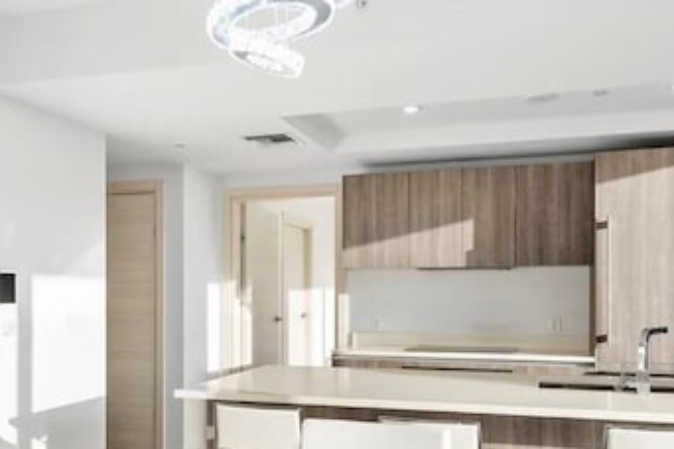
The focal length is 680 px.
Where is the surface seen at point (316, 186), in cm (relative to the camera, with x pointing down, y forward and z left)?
(-30, 566, 18)

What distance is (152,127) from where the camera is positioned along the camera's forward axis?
4.13 meters

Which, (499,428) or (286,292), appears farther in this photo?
(286,292)

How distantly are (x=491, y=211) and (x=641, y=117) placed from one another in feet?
3.69

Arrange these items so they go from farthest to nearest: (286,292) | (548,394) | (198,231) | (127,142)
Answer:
1. (286,292)
2. (198,231)
3. (127,142)
4. (548,394)

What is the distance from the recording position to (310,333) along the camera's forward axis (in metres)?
8.16

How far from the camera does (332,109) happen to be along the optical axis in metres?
3.82

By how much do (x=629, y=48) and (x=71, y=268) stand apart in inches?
121

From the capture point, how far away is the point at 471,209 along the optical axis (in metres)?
5.10

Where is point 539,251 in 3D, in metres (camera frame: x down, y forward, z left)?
(0.20, 4.92, -1.42)

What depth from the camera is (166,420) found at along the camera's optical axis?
5190 millimetres

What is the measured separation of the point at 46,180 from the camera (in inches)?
148

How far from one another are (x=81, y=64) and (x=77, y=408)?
6.57 ft

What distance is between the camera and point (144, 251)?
538cm

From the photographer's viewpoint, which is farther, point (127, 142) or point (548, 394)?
point (127, 142)

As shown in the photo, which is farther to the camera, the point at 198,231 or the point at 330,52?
the point at 198,231

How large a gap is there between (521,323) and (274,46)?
4074 mm

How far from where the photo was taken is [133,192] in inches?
214

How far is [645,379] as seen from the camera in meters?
3.02

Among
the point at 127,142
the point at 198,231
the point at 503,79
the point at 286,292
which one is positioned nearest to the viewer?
the point at 503,79

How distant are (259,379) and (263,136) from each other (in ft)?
6.00

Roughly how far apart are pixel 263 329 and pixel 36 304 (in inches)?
129

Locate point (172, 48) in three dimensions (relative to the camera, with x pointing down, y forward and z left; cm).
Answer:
(-76, 305, 72)
